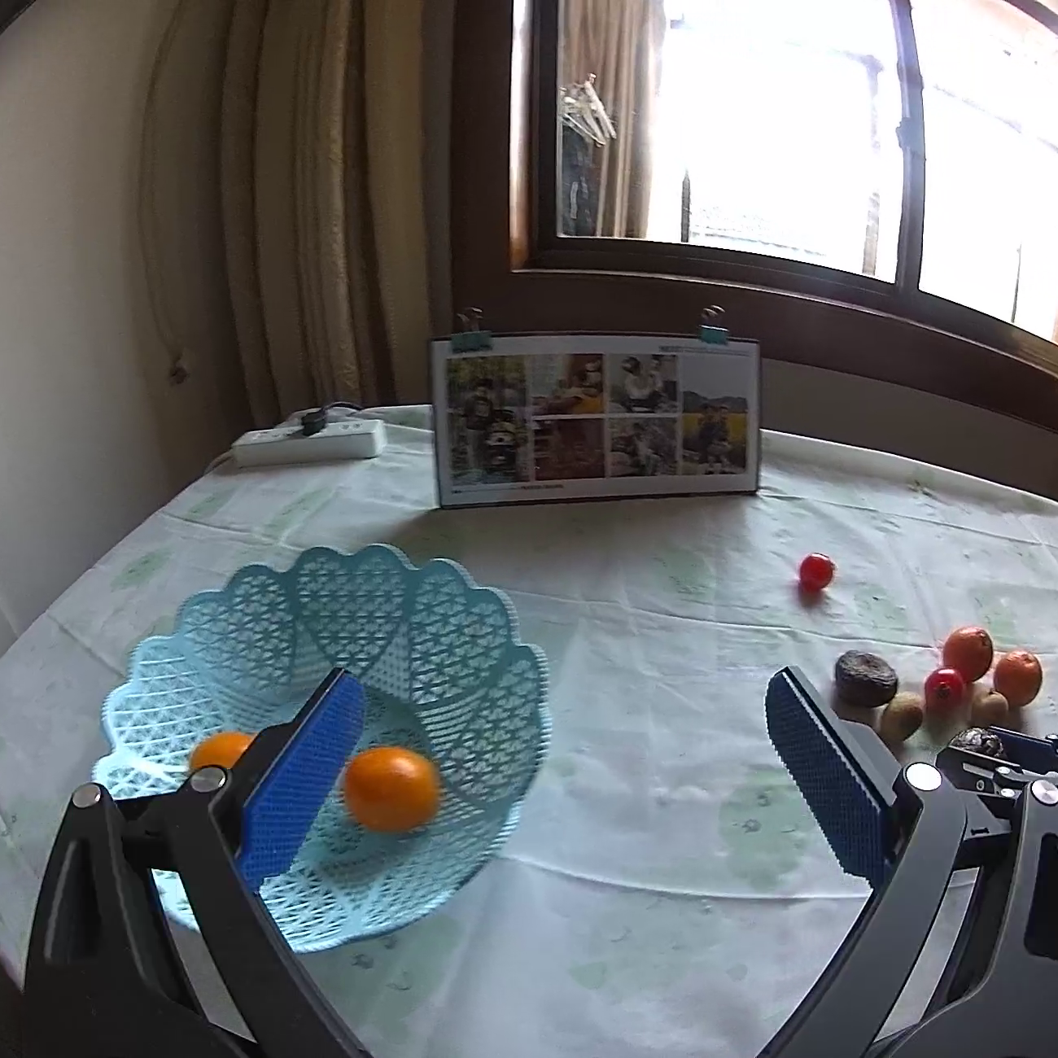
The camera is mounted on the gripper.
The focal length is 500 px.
(1) Compared with panning left, does panning the camera right carry more or less chance of the white power strip blocking the middle of the view?
Solution: less
(2) Which way should the camera pan to push the white power strip out of the frame as quickly as possible: right or left?
Solution: right
(3) To spot the light blue lattice basket at pixel (370, 570) near the beginning of an edge-to-edge sweep of the photo, should the sweep begin at the left or right edge?
Solution: left
